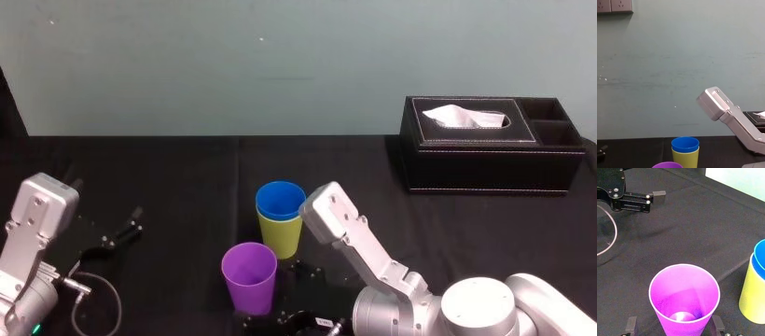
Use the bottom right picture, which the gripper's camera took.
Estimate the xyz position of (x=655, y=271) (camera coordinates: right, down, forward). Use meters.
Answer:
(-0.041, 0.031, 0.284)

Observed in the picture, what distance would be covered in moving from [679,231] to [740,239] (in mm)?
115

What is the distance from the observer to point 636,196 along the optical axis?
0.241 metres

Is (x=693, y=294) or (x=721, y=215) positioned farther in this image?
(x=721, y=215)

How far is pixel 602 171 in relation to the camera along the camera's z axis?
24.4cm

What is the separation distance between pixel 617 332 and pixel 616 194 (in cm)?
17.5

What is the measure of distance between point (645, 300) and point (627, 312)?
0.029 metres

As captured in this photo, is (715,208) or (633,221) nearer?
(633,221)

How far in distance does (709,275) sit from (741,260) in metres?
0.152

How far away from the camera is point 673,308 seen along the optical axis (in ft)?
0.723

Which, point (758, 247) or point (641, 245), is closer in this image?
point (758, 247)

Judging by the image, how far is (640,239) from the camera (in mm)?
339

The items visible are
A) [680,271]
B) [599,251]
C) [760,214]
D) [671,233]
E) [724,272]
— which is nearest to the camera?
[680,271]

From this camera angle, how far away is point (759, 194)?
75.0 centimetres

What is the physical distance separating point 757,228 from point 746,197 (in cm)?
12.8

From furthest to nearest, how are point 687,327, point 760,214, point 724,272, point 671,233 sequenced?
point 760,214, point 671,233, point 724,272, point 687,327

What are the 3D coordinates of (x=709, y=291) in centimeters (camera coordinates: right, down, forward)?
(2.9, 4.0, 18.3)

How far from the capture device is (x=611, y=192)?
23.1cm

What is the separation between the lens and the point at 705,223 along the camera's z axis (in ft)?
1.260

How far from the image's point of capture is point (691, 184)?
0.518 meters

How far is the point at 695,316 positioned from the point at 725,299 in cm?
5.4

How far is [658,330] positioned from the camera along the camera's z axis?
8.45 inches

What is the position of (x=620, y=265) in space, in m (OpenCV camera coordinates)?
(-0.099, 0.023, 0.289)
